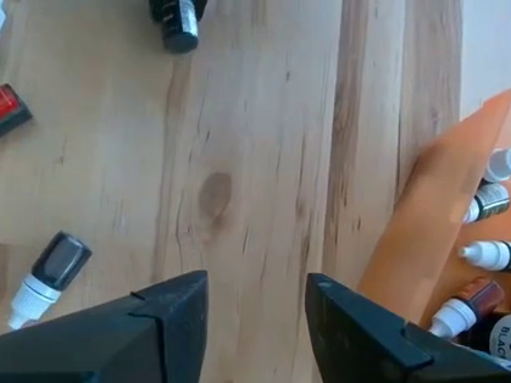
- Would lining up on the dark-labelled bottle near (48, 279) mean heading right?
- no
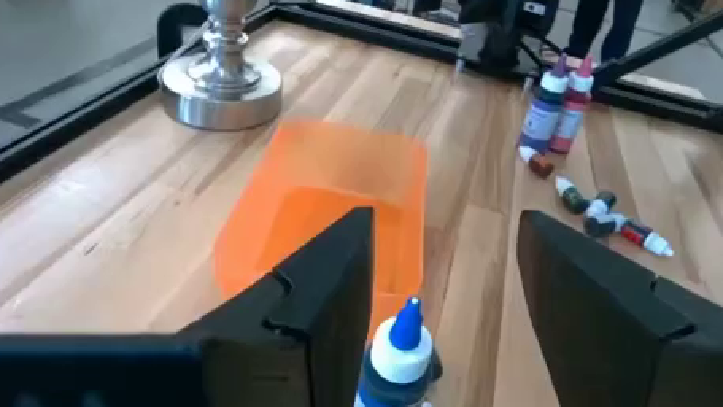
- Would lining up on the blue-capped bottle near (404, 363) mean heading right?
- no
